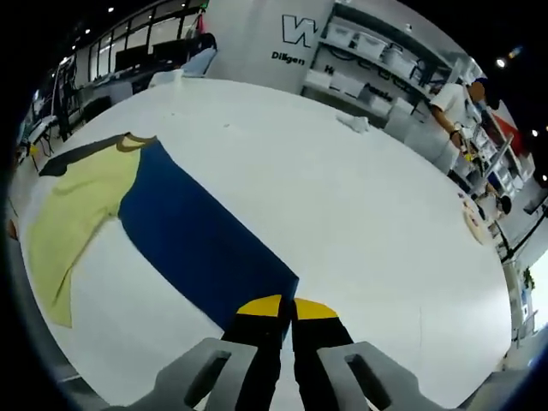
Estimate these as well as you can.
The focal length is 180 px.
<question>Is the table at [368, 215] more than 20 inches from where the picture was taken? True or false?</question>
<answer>False.</answer>
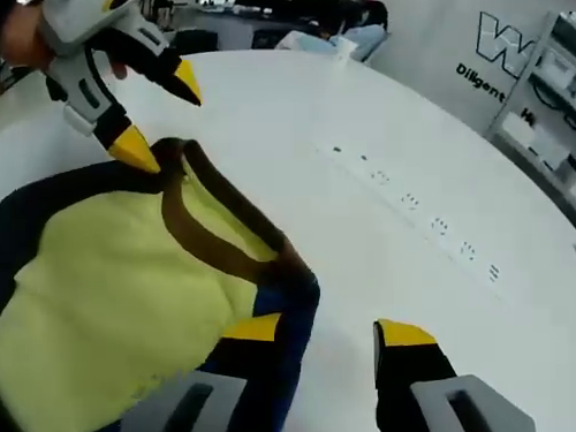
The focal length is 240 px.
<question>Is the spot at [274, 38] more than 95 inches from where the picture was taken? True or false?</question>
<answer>False.</answer>
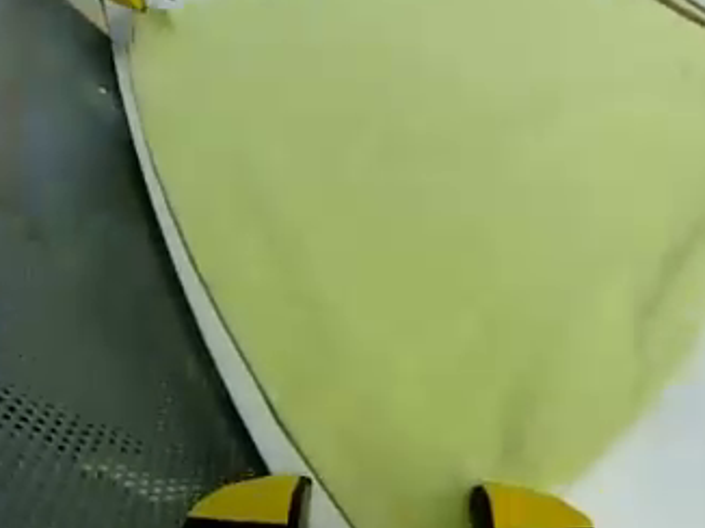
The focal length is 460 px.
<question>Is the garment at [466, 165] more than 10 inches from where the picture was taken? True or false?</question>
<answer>False.</answer>
